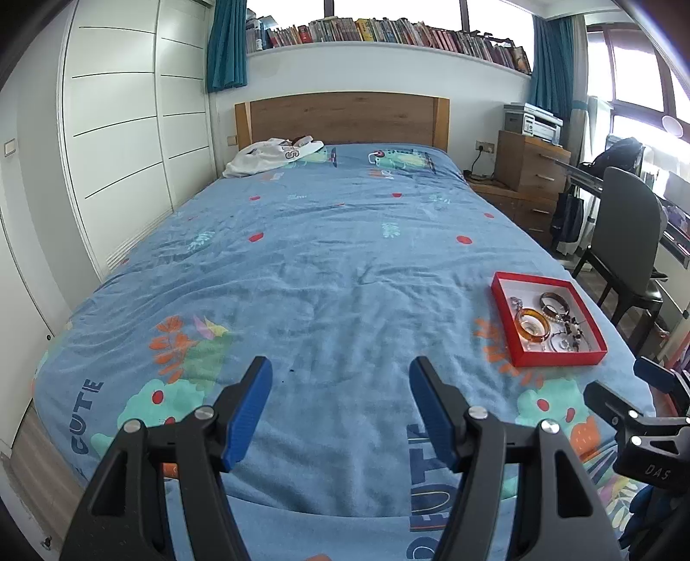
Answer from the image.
camera range to the red box at 556,359: 30.1 centimetres
camera range to pixel 398,260: 55.1 centimetres
camera range to pixel 228,378: 33.6 centimetres
